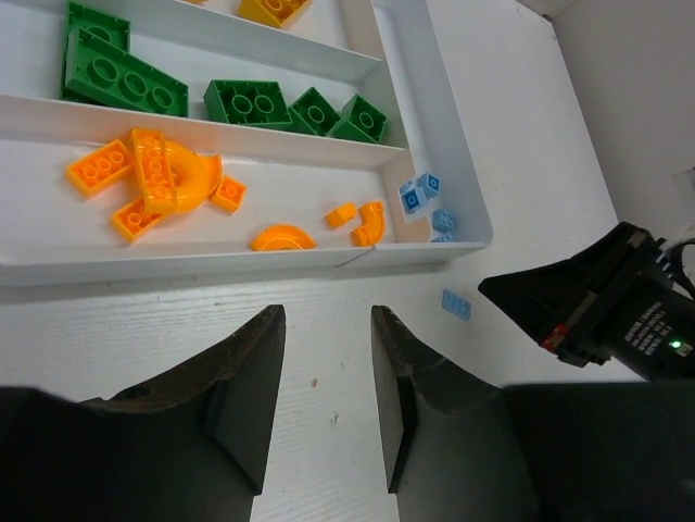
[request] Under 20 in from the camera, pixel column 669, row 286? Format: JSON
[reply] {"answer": true}
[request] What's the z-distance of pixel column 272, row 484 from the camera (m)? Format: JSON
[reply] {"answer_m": 0.237}
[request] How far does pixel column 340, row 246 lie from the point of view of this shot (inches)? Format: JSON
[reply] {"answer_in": 12.0}
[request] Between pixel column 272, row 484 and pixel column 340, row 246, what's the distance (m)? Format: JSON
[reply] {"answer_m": 0.157}
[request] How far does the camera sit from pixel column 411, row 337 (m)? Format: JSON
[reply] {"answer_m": 0.110}
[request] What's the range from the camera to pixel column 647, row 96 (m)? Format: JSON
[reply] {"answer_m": 0.635}
